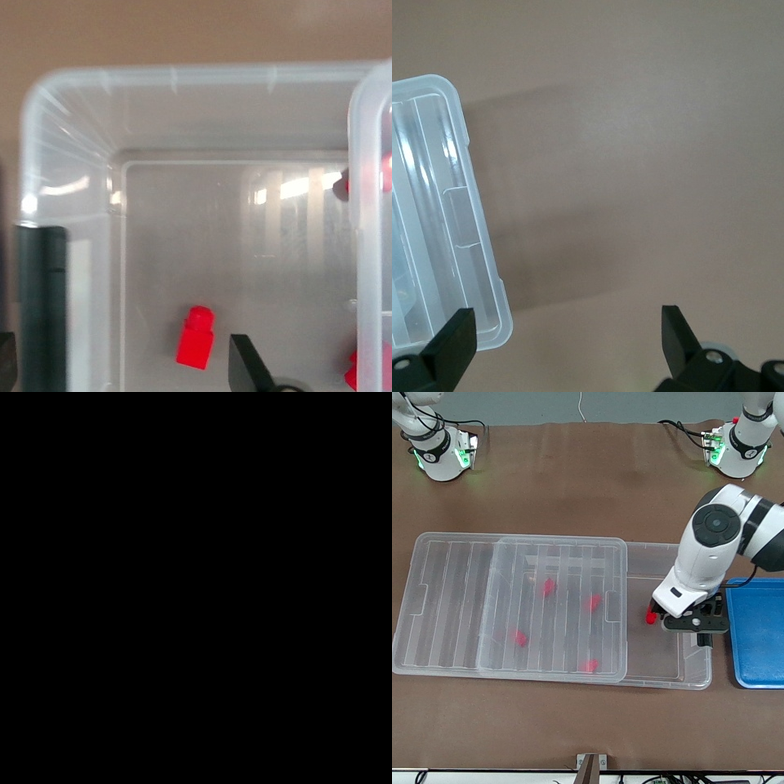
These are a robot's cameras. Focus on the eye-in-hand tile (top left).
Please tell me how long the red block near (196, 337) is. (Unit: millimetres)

Approx. 61 mm

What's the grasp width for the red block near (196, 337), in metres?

Approx. 0.034 m

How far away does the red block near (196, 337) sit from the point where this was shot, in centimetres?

Approx. 35.9 cm

